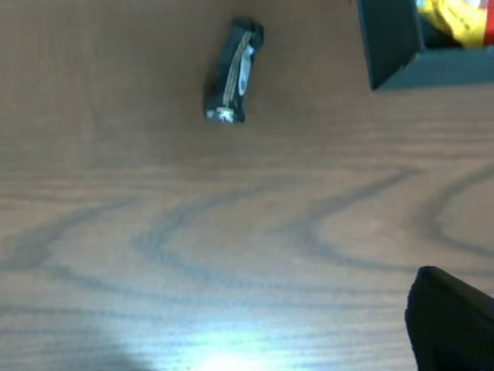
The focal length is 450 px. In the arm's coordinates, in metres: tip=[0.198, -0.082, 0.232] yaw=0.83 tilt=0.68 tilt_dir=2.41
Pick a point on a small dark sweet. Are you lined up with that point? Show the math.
Small dark sweet: pixel (224, 98)
Where the gripper would land, going straight down: (199, 248)
Error right in the image ≈ 0.018 m
Error up in the image ≈ 0.109 m
Image right, in the arm's axes = (cos(yaw), sin(yaw)) = (cos(0.83), sin(0.83)) = (0.675, 0.738)
Image up, in the arm's axes = (-sin(yaw), cos(yaw)) = (-0.738, 0.675)
Move = error right · image right + error up · image up = 0.018 · (0.675, 0.738) + 0.109 · (-0.738, 0.675) = (-0.068, 0.087) m
Goal = tip + move = (0.198, -0.082) + (-0.068, 0.087) = (0.130, 0.005) m
Length of the move = √((-0.068)² + 0.087²) = 0.110 m
Lined up (within 0.02 m)? 0.110 ≥ 0.02, so no
